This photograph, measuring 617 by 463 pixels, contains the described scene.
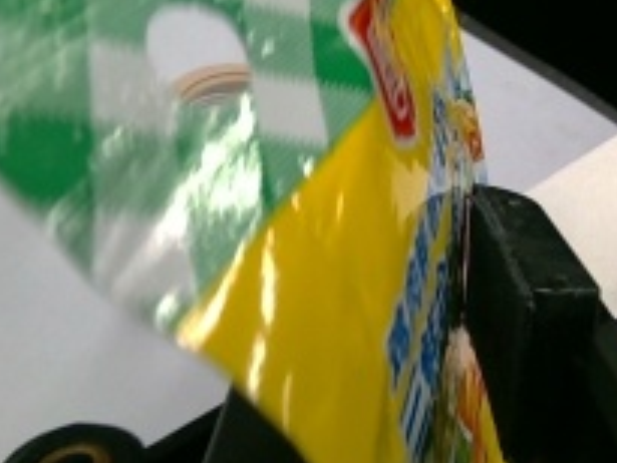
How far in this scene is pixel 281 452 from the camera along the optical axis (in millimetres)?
62

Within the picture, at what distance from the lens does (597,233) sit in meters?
0.17

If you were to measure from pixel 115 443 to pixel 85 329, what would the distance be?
0.25 m

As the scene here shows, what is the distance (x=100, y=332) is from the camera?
299 mm

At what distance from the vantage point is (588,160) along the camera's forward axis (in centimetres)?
17.6

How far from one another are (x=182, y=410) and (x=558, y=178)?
0.19m

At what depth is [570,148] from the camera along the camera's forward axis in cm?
45.0

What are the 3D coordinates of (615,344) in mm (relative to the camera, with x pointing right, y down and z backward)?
(35, 13, -70)

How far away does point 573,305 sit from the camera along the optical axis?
2.91 inches

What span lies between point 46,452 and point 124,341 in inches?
9.55

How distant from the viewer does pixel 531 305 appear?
0.243 feet

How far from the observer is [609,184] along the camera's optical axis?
17.1cm

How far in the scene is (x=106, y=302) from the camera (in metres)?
0.31

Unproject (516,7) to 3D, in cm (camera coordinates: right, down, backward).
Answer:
(39.5, -42.6, -120.6)

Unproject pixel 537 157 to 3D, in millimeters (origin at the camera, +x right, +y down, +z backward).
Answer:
(158, -51, -437)
